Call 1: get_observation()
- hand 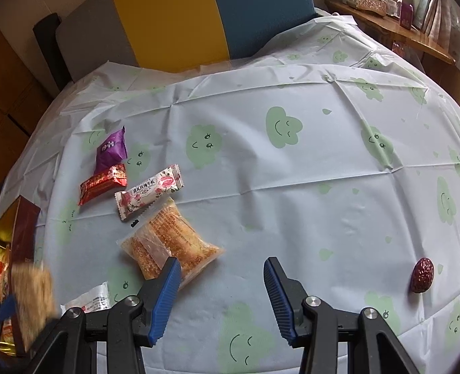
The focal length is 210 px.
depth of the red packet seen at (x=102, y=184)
Roughly 22.2 centimetres.

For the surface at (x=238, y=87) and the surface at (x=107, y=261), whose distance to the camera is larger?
The surface at (x=238, y=87).

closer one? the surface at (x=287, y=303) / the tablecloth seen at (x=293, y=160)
The surface at (x=287, y=303).

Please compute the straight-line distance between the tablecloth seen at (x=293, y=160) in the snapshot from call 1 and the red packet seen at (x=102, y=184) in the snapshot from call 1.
Roughly 22.6 centimetres.

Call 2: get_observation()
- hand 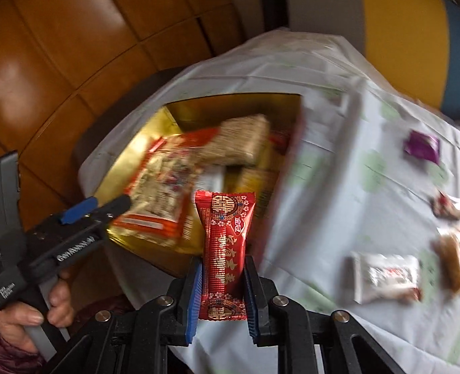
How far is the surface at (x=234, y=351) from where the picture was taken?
Roughly 15.1 centimetres.

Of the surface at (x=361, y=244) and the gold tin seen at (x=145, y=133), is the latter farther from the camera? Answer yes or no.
Yes.

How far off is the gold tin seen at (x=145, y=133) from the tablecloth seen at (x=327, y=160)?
Roughly 31.5 centimetres.

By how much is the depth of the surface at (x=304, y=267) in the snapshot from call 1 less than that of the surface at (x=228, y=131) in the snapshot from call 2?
13.9 centimetres.

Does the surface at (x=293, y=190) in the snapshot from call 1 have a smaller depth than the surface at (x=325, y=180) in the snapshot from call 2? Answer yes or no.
Yes.

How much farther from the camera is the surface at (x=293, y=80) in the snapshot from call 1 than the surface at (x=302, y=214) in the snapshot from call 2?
6.0 centimetres.

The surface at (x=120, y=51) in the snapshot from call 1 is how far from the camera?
Roughly 63.3 centimetres.

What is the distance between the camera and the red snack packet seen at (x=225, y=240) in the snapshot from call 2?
Roughly 10.8 centimetres.

